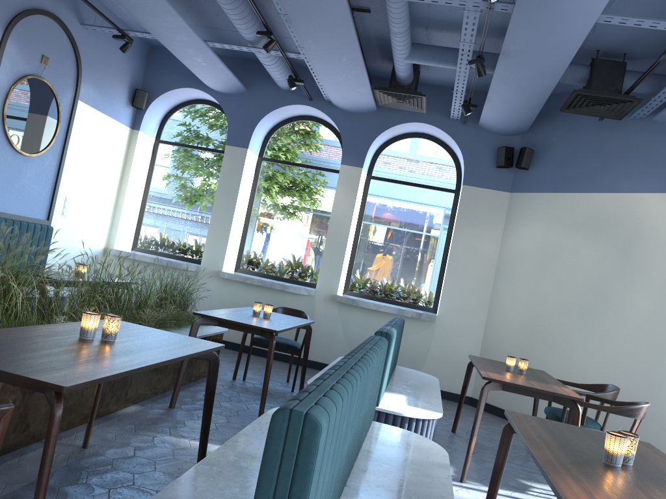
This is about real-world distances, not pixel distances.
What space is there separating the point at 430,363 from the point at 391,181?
2504mm

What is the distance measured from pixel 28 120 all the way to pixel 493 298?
565 cm

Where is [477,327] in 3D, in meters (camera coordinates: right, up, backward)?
(1.79, -0.97, -7.15)

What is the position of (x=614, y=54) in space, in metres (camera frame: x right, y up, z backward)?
(2.75, 1.91, -5.63)

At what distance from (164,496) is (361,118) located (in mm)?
6299

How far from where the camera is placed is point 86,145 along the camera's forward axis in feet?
23.5

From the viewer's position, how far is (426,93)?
294 inches

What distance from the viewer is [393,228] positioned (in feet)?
25.9

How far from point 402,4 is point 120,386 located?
3763 mm

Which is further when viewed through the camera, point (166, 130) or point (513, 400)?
point (166, 130)

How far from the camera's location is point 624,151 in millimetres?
6099

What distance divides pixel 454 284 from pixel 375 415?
3656 mm

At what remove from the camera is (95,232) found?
25.3 ft

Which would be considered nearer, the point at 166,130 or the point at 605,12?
the point at 605,12

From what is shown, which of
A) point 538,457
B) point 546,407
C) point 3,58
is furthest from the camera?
point 3,58

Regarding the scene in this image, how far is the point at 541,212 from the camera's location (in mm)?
6780

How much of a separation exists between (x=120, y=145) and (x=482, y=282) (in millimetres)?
5154

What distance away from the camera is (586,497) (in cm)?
174

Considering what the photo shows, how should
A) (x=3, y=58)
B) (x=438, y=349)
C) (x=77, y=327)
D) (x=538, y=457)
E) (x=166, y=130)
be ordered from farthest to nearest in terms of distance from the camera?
1. (x=166, y=130)
2. (x=438, y=349)
3. (x=3, y=58)
4. (x=77, y=327)
5. (x=538, y=457)

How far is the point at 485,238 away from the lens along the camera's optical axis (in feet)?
23.6

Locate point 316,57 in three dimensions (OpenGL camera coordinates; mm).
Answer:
(-171, 1978, -5935)

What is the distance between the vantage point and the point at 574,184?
6500 millimetres

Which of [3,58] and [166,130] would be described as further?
[166,130]
